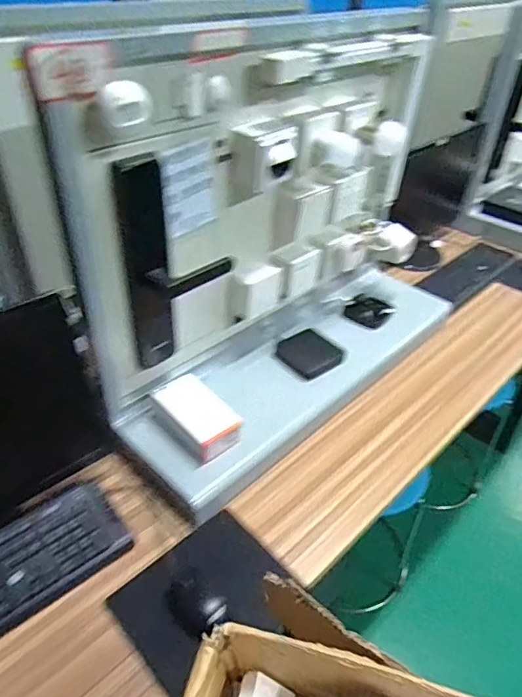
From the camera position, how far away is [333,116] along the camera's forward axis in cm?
90.1

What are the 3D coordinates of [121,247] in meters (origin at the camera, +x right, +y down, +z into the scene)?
(-0.213, -0.155, 0.771)

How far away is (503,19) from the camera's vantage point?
150.4 cm

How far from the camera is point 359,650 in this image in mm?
493

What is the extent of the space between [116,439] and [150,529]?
0.192m

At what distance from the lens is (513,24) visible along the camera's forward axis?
1.486 m

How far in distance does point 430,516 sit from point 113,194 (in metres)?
1.616

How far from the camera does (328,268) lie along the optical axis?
3.782 ft

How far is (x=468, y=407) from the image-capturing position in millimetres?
1090

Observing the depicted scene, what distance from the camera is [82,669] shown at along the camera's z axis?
2.208 ft

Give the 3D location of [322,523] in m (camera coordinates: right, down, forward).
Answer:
(0.104, 0.298, 0.861)

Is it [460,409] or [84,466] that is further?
[460,409]

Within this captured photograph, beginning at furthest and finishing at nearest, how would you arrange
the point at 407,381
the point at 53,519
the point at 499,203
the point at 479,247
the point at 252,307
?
the point at 499,203 → the point at 479,247 → the point at 407,381 → the point at 252,307 → the point at 53,519

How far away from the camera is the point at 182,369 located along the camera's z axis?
100.7 cm

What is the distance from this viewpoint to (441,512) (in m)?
1.841

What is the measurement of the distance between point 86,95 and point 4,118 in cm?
38.2

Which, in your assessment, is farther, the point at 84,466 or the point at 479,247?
the point at 479,247

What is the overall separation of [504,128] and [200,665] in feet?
5.937

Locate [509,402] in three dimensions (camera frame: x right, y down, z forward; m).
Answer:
(0.771, 0.168, 1.570)

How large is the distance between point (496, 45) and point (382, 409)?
4.117ft

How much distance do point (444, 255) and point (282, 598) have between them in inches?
52.99

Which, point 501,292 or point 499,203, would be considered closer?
point 501,292

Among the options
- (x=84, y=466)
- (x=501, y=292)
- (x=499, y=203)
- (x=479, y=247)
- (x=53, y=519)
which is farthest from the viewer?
(x=499, y=203)
